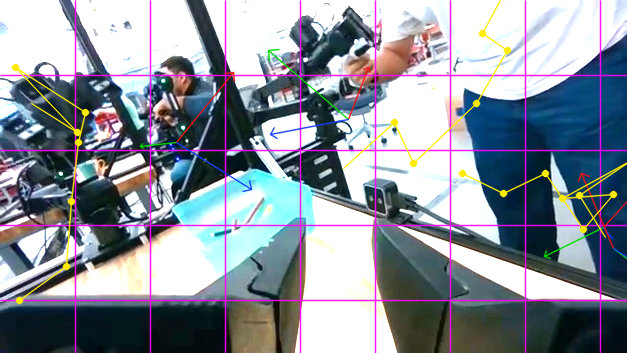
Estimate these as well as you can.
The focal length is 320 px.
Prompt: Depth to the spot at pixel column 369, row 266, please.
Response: Maybe 38.5 cm.

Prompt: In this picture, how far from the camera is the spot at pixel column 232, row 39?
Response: About 462.7 cm.

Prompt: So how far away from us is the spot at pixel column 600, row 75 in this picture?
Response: The camera is 51.0 cm from the spot at pixel column 600, row 75.

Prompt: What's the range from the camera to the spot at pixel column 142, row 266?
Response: 58.2 cm from the camera.

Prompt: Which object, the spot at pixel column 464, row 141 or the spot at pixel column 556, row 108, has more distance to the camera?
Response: The spot at pixel column 464, row 141 is deeper.

